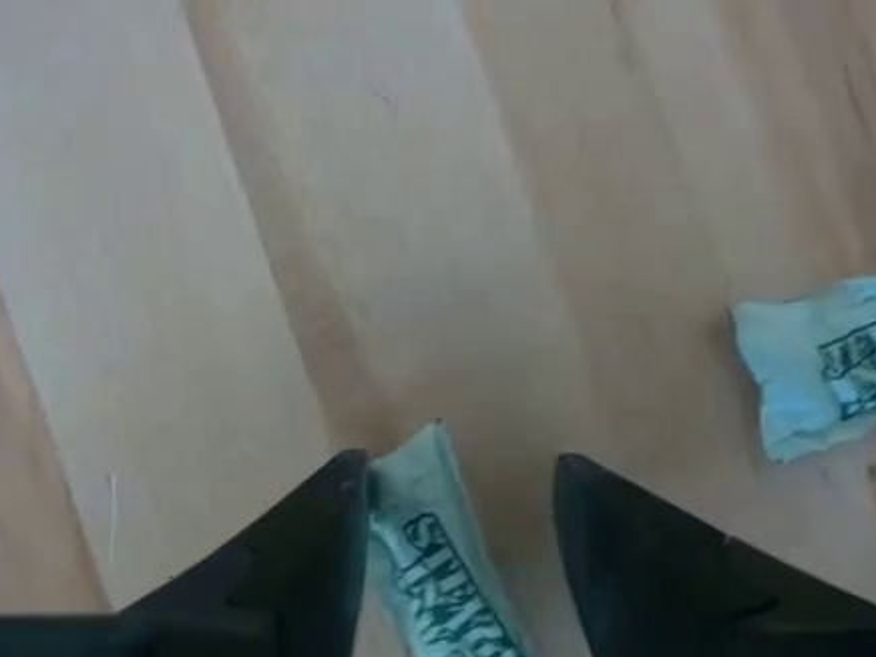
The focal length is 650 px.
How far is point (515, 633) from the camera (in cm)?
11.0
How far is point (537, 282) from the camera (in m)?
0.11
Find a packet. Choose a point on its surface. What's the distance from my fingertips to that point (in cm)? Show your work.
Where the fingertips would meet: pixel (464, 482), depth ≈ 11.0 cm
Packet: pixel (434, 573), depth ≈ 10.8 cm
Forward = object depth - fingertip depth = 10.8 - 11.0 = -0.2 cm
Right of the fingertips ≈ -0.5 cm
Down from the fingertips ≈ 1.5 cm
Total distance = sqrt(forward^2 + right^2 + down^2) = sqrt((-0.2)^2 + (-0.5)^2 + 1.5^2) = 1.6 cm
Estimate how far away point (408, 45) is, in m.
0.11
